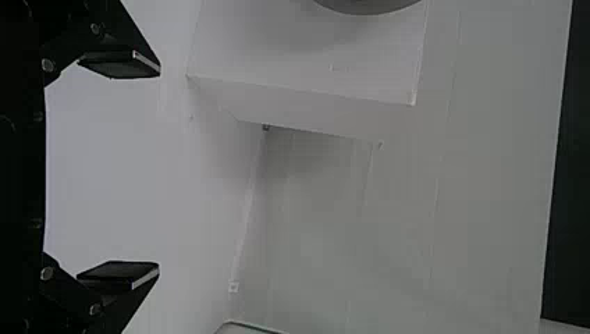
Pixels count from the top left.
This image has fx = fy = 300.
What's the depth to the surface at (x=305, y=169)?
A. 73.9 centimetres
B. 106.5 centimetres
B
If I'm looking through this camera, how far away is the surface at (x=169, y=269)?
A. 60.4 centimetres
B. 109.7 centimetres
A
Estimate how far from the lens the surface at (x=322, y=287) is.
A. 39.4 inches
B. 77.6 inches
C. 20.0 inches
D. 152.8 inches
A
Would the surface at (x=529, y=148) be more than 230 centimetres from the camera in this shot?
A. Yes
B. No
B
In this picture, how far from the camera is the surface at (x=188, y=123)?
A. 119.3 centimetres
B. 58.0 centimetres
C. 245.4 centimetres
B
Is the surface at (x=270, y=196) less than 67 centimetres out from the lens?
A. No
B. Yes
A
